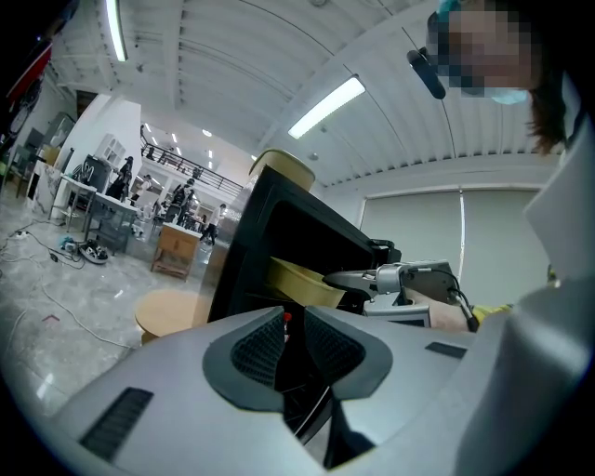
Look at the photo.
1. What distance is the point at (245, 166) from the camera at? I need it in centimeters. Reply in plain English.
It's 309cm away.
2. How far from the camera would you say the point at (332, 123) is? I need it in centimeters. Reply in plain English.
Approximately 160cm.
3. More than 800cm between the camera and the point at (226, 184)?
Nope
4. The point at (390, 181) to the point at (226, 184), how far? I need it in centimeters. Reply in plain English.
It comes to 394cm.
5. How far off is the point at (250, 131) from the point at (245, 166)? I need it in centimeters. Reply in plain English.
About 106cm.
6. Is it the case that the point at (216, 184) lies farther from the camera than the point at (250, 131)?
Yep
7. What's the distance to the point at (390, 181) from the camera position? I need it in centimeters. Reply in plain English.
The camera is 208cm from the point at (390, 181).
